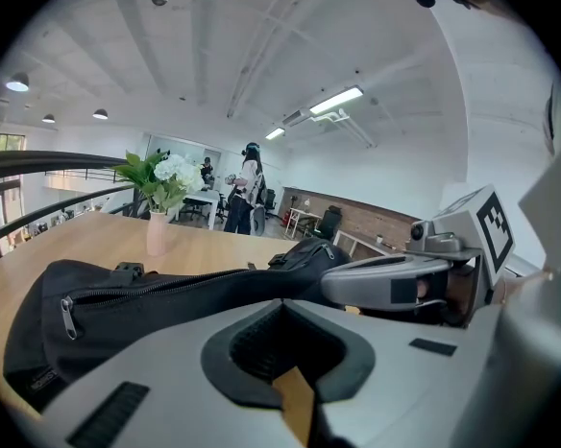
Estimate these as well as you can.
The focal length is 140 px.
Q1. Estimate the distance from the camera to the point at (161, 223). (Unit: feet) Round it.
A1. 1 ft

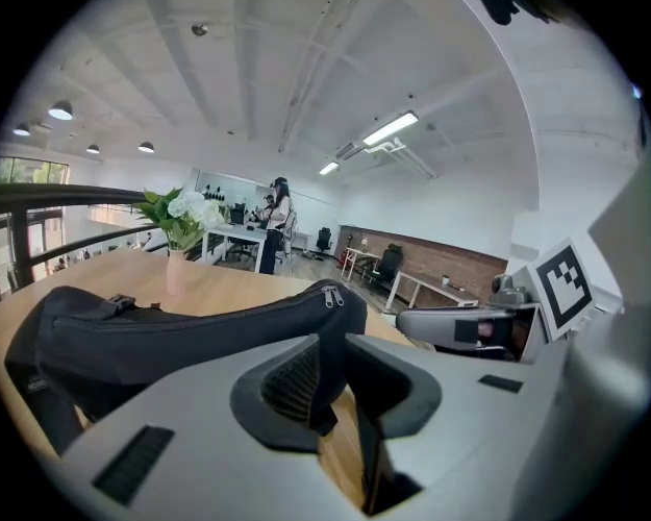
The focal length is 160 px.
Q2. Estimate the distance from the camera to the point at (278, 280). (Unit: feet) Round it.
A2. 2 ft

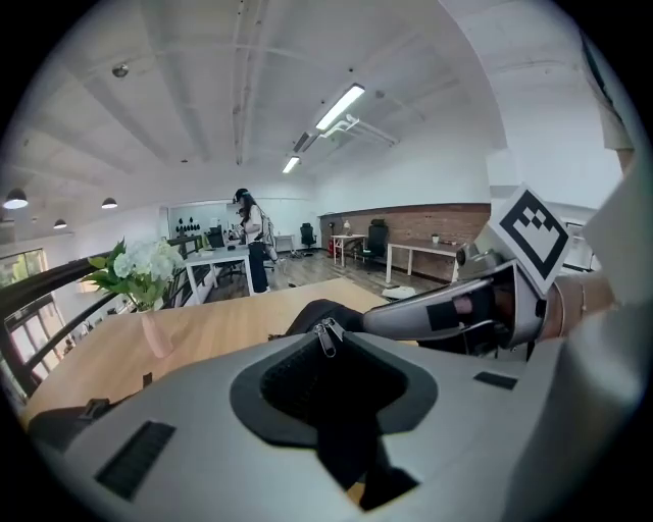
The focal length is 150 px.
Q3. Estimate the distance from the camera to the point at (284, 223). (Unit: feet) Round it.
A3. 18 ft

